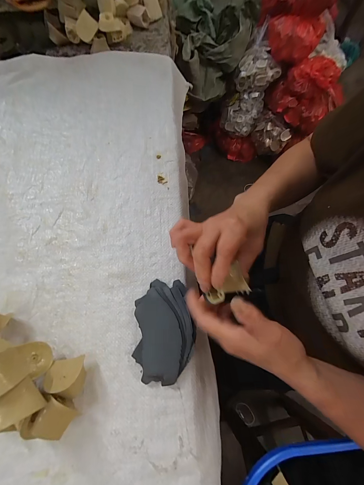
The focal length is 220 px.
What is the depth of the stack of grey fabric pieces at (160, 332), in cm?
31.1
